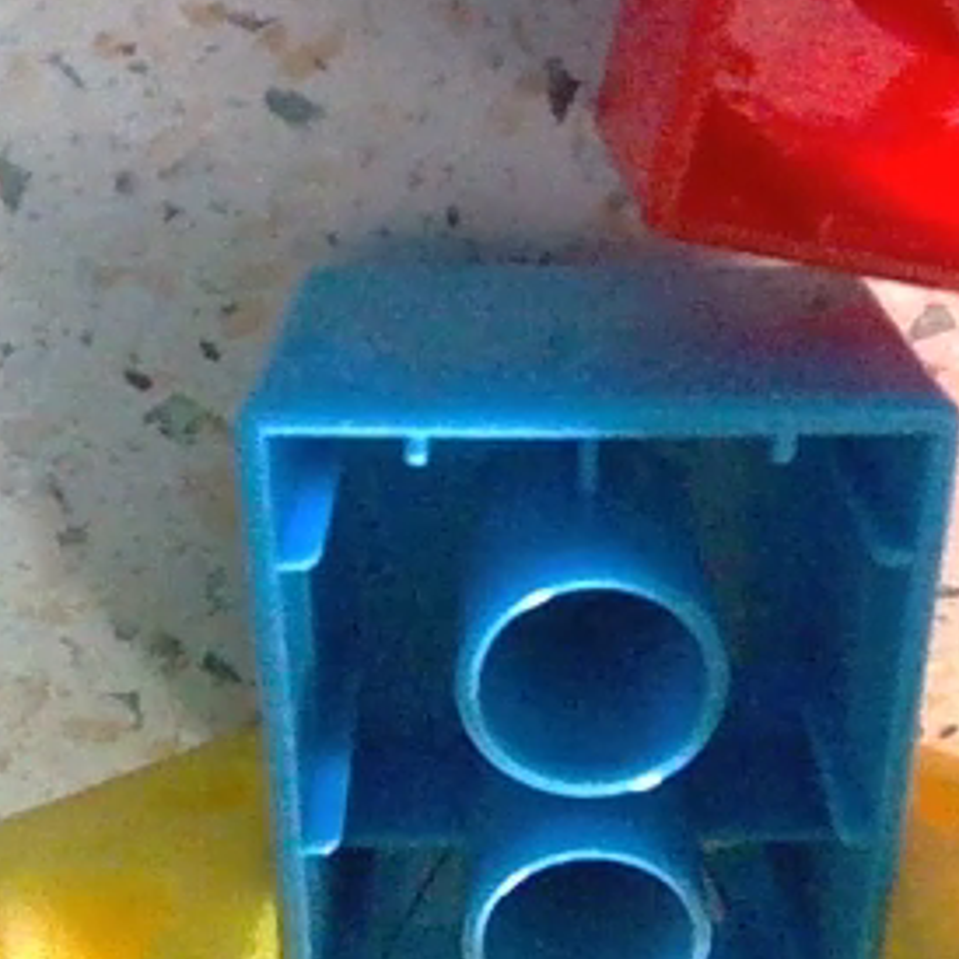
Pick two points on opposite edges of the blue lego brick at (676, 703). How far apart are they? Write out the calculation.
Real span ≈ 3.1 cm
Opposite edges: (264, 703), (915, 703)
Apparent span = 915 − 264 = 651 px
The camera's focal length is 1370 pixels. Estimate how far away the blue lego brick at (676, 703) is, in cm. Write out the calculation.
Distance from the camera = focal length × real span ÷ apparent span = 1370 × 3.1 ÷ 651 = 6.5 cm
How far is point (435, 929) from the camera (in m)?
0.089
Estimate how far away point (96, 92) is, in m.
0.077
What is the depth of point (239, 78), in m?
0.077
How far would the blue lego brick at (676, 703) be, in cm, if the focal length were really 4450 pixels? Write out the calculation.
Distance from the camera = focal length × real span ÷ apparent span = 4450 × 3.1 ÷ 651 = 21.2 cm
